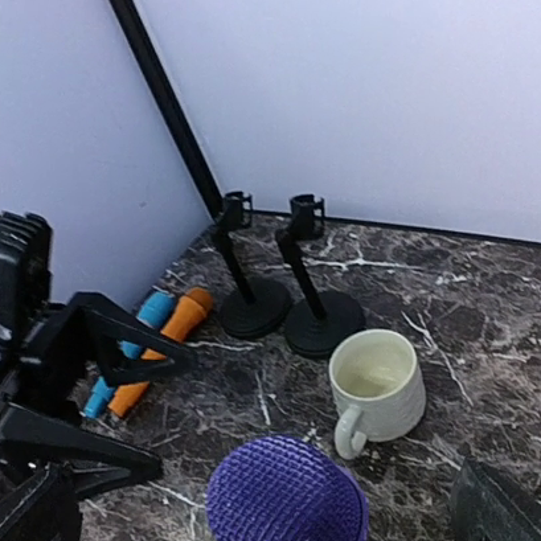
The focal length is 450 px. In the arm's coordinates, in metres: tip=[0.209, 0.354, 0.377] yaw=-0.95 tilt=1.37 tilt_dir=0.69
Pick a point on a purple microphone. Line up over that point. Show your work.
Purple microphone: at (286, 512)
Where the gripper would land: (294, 529)
Offset right in the image: about -0.002 m
Offset up in the image: about 0.005 m
Image right, in the arm's axes = (cos(yaw), sin(yaw)) = (cos(-0.95), sin(-0.95)) = (0.582, -0.813)
Image up, in the arm's axes = (-sin(yaw), cos(yaw)) = (0.813, 0.582)
Move = offset right * image right + offset up * image up = -0.002 * (0.582, -0.813) + 0.005 * (0.813, 0.582) = (0.003, 0.005) m
Goal = tip + move = (0.209, 0.354) + (0.003, 0.005) = (0.212, 0.359) m
Length of the move = sqrt(0.003^2 + 0.005^2) = 0.006 m
Lined up before the move (within 0.02 m)? 0.006 < 0.02, so yes
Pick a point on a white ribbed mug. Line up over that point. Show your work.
White ribbed mug: at (374, 371)
Where the gripper would land: (294, 529)
Offset right in the image: about 0.025 m
Offset up in the image: about 0.274 m
Image right, in the arm's axes = (cos(yaw), sin(yaw)) = (cos(-0.95), sin(-0.95)) = (0.582, -0.813)
Image up, in the arm's axes = (-sin(yaw), cos(yaw)) = (0.813, 0.582)
Move = offset right * image right + offset up * image up = 0.025 * (0.582, -0.813) + 0.274 * (0.813, 0.582) = (0.237, 0.139) m
Goal = tip + move = (0.209, 0.354) + (0.237, 0.139) = (0.446, 0.493) m
Length of the move = sqrt(0.237^2 + 0.139^2) = 0.275 m
Lined up before the move (within 0.02 m)? 0.275 >= 0.02, so no
